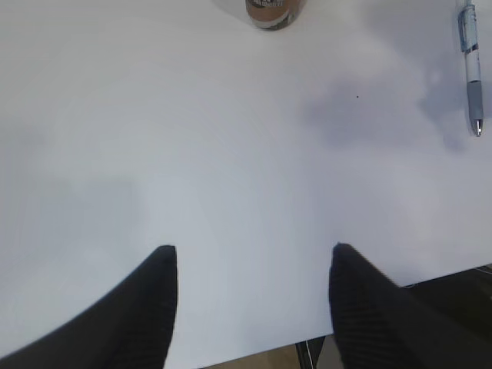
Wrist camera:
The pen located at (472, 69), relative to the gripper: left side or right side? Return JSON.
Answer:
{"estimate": "right"}
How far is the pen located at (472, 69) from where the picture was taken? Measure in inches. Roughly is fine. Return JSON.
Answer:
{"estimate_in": 15}
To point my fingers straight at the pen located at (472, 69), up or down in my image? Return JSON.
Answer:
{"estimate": "up"}
